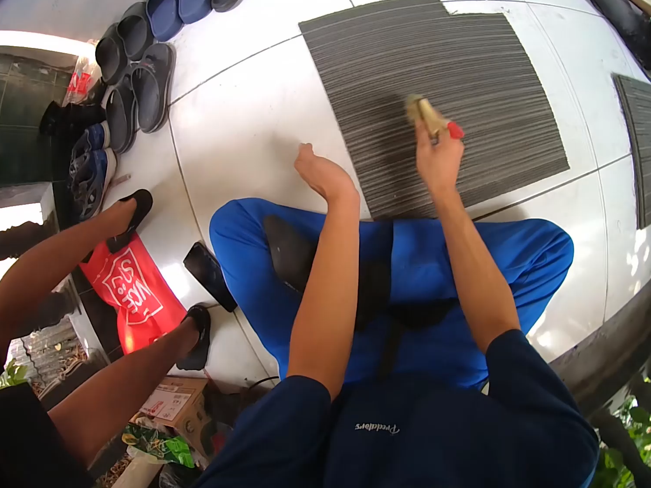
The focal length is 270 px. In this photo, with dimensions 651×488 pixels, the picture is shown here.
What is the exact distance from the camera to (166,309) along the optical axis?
23.76 inches

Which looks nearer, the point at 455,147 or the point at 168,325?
the point at 455,147

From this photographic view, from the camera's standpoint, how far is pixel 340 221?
0.352 m

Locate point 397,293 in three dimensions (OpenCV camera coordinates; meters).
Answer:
(0.115, 0.081, 0.415)

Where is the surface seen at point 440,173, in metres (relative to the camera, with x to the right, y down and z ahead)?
(0.172, -0.104, 0.363)

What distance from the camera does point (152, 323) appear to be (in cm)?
62.4

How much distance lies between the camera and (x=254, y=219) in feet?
1.320

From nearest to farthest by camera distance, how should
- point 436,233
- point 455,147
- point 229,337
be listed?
point 455,147 < point 436,233 < point 229,337

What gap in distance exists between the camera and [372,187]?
484 millimetres

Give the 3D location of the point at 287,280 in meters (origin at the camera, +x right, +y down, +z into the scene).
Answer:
(-0.056, 0.054, 0.391)

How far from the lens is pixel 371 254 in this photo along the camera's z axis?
0.460m

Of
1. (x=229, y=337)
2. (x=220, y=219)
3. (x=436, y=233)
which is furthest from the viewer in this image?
(x=229, y=337)

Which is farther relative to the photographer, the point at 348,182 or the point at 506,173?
the point at 506,173

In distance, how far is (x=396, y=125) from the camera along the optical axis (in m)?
0.456

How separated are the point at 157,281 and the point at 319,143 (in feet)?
1.737

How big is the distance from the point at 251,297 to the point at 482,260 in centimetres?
36.8

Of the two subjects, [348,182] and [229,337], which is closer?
[348,182]

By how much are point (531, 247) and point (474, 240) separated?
132mm

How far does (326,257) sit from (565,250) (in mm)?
426

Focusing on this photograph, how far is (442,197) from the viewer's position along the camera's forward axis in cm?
36.9

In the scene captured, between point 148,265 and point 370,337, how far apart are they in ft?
1.879

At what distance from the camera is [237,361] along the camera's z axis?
0.620 meters

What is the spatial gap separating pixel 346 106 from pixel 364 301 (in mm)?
361
